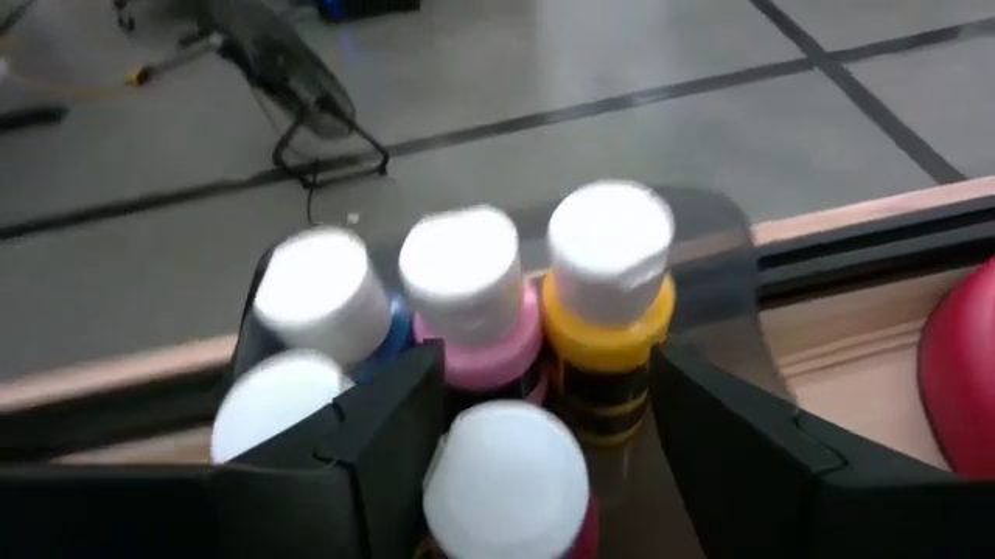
[request] How wide is the yellow white-capped paint bottle at (610, 295) where the fingers would close on it, in cm?
[reply] 3.0
[request] For the white cap at (613, 218), is its width over 1 cm?
[reply] yes
[request] If you stretched a string from the white cap at (613, 218) straight to the yellow white-capped paint bottle at (610, 295), how long would it be, in cm?
[reply] 1.7
[request] Say the depth of the white cap at (613, 218). Answer in cm.
[reply] 10.9
